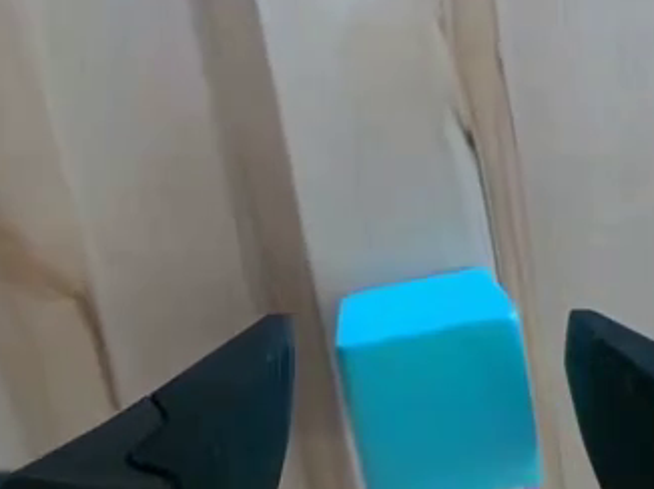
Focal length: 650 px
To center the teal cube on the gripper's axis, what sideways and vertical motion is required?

0.001 metres left, 0.005 metres down

